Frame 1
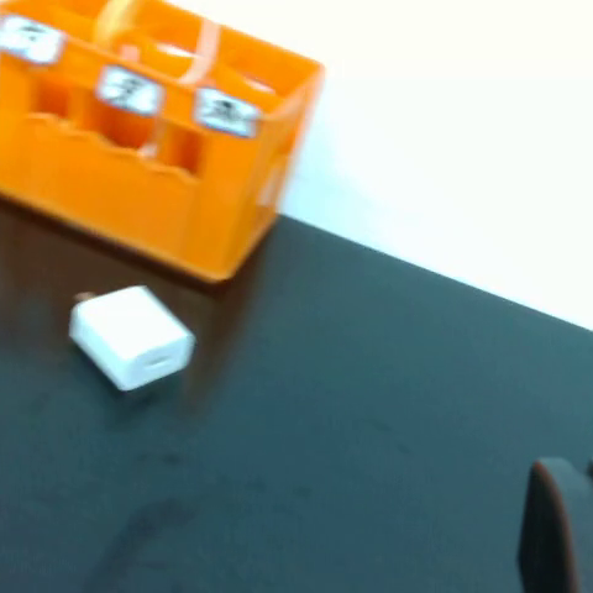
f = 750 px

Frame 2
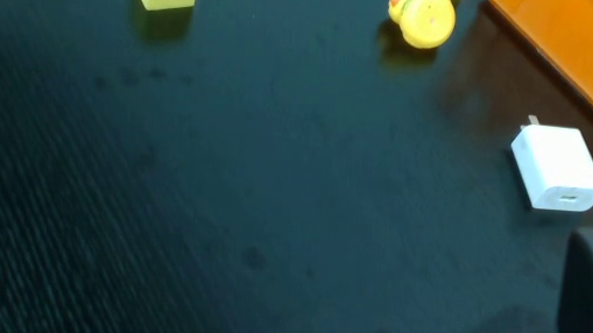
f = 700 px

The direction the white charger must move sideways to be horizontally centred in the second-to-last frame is right.
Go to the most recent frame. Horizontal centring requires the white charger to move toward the left.
